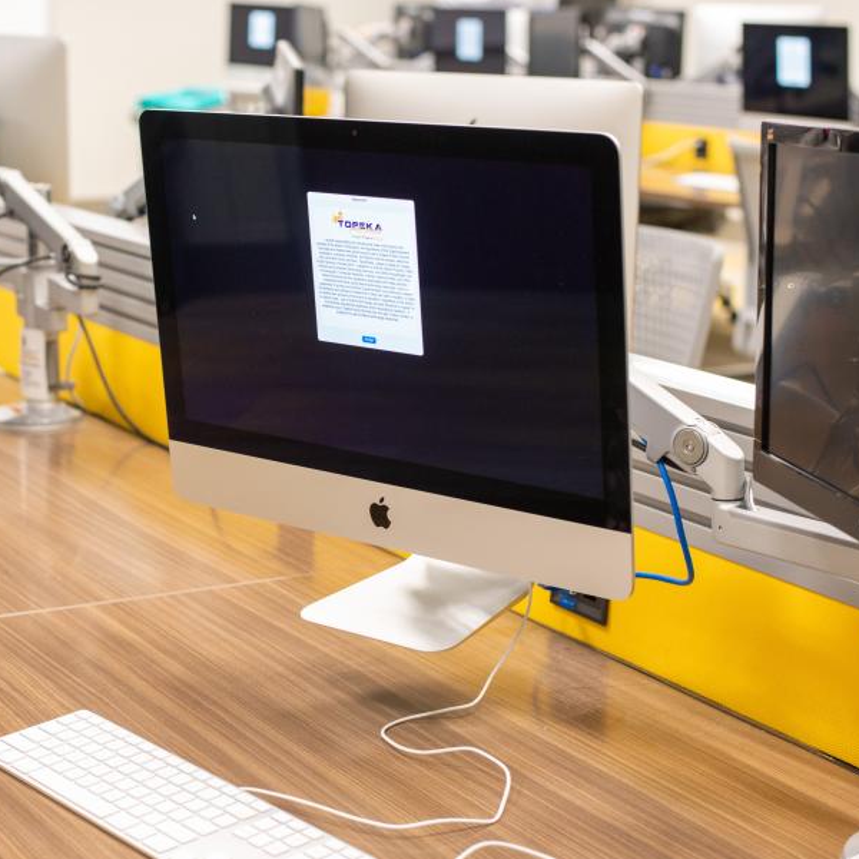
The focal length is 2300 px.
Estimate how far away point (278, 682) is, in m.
2.401
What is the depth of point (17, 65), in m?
3.869
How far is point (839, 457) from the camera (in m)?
2.092
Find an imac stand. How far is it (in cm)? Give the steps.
Pixel: (418, 604)
Endpoints: (301, 613), (527, 593)
Apparent size = √((527 − 301)² + (613 − 593)²) = 227 px
Actual size ≈ 24.4 cm
Distance = focal length × actual size / apparent size = 2300 × 24.4 / 227 = 247.2 cm
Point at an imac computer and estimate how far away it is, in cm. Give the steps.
Pixel: (398, 352)
Endpoints: (175, 112), (613, 597)
Apparent size = √((613 − 175)² + (597 − 112)²) = 654 px
Actual size ≈ 67.5 cm
Distance = focal length × actual size / apparent size = 2300 × 67.5 / 654 = 237.4 cm
